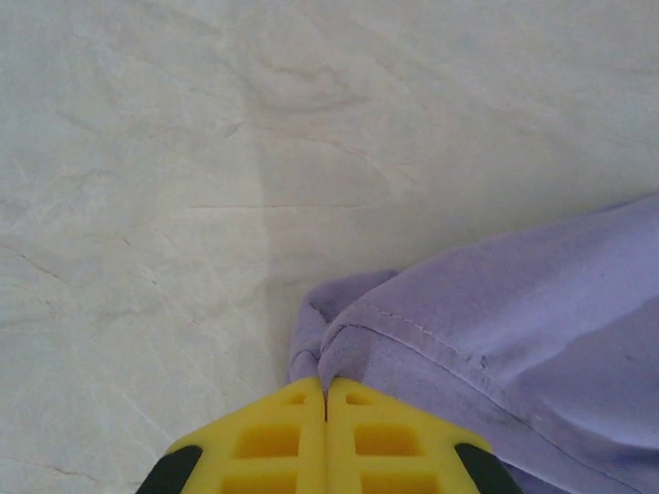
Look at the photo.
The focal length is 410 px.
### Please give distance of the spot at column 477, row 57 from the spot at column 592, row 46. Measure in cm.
8.6cm.

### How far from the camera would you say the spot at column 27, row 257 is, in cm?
21.8cm.

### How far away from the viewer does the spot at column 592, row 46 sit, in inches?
10.8in.

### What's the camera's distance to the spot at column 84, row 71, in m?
0.233m.

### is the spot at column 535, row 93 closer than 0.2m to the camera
No.

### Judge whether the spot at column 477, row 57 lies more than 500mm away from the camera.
No.

